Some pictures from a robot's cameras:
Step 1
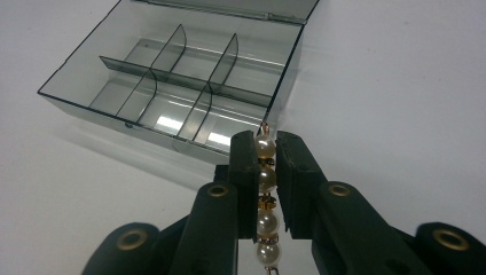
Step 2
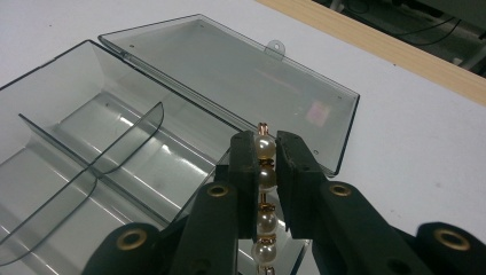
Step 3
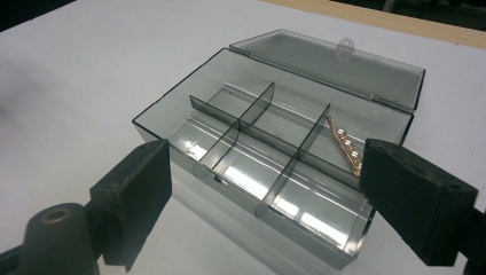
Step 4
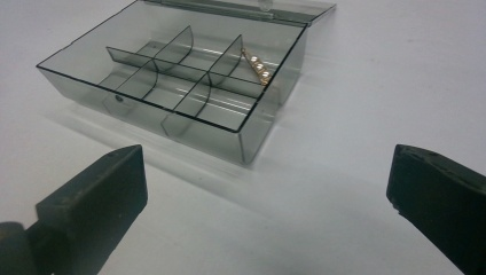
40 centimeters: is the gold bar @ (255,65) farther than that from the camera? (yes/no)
no

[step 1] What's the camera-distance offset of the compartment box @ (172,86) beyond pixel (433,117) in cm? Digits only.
4.1

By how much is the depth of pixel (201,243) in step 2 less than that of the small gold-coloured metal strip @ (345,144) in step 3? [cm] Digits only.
16.3

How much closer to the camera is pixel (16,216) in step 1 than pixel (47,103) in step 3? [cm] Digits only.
9.5

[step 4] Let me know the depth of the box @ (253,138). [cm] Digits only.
15.6

